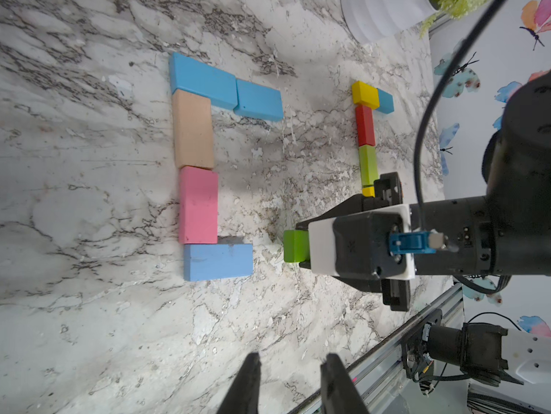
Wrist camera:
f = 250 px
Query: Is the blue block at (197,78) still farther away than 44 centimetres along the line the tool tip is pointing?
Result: no
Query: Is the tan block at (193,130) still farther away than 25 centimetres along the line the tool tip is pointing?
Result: no
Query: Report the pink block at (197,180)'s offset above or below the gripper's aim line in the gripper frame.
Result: 2.5 centimetres up
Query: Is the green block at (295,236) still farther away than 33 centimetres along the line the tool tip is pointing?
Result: no
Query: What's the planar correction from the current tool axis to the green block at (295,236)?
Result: 0.5 centimetres right; 2.7 centimetres down
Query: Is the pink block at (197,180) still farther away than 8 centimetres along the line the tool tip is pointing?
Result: yes
